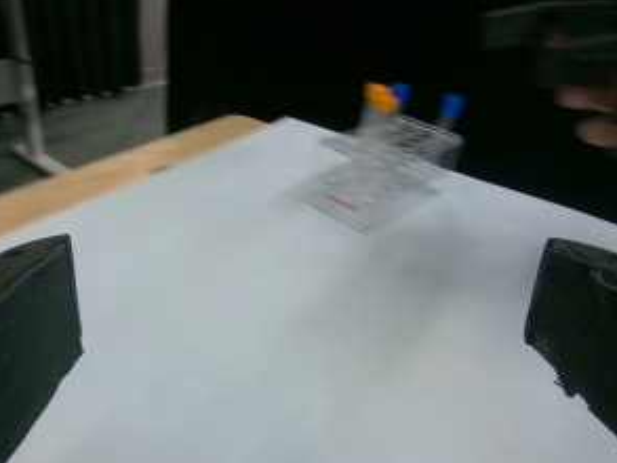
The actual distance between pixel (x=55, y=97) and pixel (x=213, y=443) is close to 2418 millimeters.
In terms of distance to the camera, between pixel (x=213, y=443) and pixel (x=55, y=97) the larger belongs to pixel (x=55, y=97).
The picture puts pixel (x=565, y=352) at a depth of 86 millimeters.
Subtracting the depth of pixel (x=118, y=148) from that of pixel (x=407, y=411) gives -1668 millimeters.
